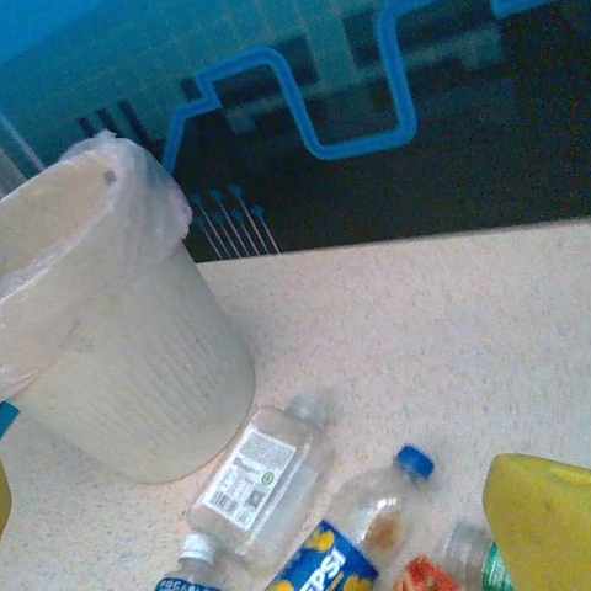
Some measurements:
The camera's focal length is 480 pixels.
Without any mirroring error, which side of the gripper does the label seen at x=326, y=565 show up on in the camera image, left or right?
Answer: Right
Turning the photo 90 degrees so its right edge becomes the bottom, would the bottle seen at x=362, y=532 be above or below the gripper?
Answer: Below
